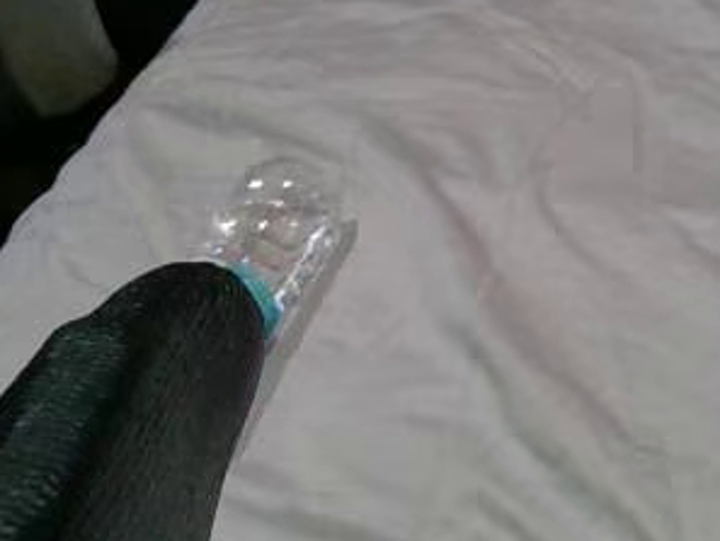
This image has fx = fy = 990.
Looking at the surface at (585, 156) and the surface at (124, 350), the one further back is the surface at (585, 156).
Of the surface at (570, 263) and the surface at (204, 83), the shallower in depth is the surface at (570, 263).
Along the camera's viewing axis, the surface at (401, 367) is 41.8 cm out.
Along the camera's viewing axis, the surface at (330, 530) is 36.6 cm out.
